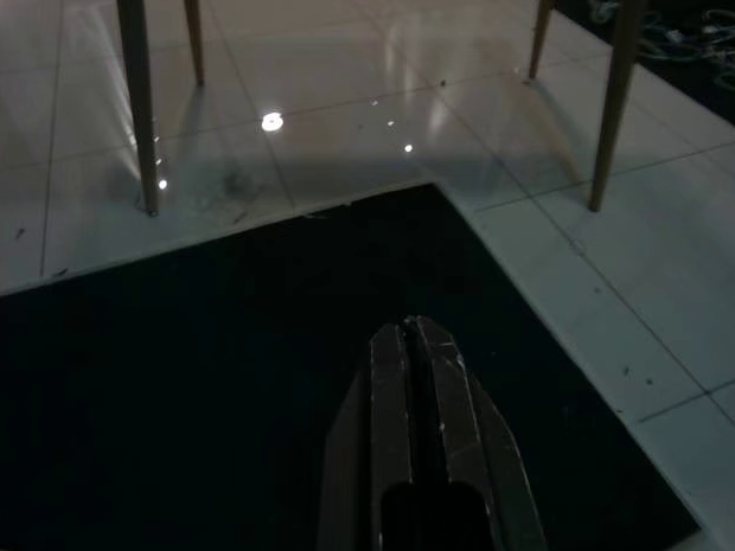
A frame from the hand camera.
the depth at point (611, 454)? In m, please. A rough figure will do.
0.83
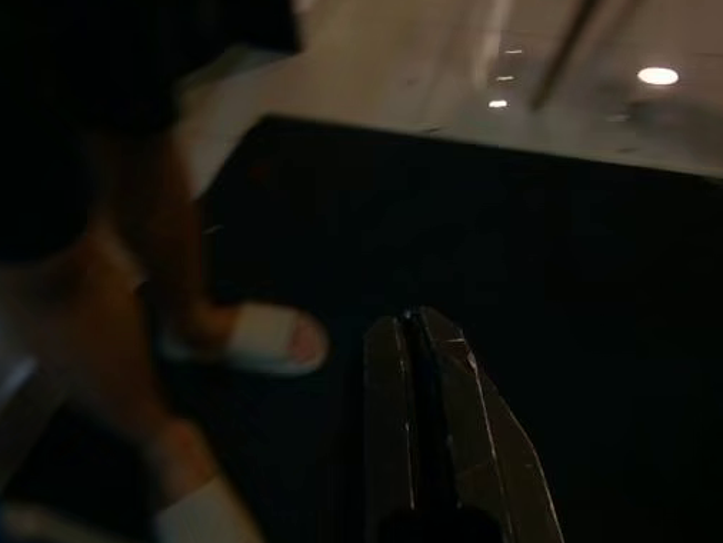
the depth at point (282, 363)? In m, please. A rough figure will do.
0.90
